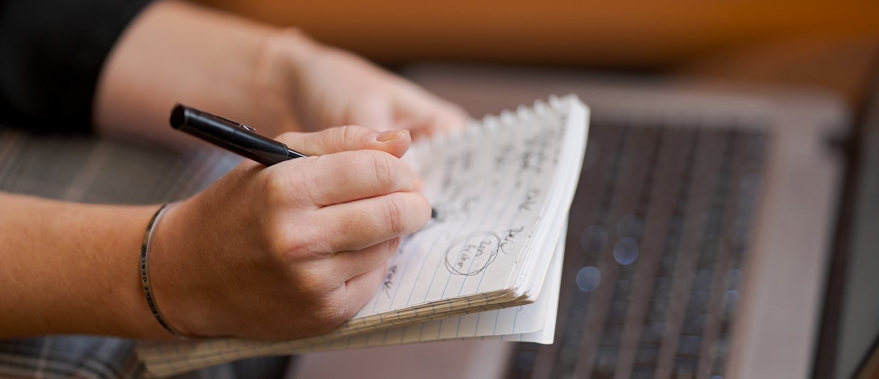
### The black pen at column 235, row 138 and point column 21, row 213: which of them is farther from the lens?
Point column 21, row 213

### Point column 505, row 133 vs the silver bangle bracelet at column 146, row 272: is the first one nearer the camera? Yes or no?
No

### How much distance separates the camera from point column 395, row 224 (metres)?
0.437 m

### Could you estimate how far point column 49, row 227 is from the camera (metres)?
0.498 m

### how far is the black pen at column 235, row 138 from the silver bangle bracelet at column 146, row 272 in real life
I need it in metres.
0.097 m

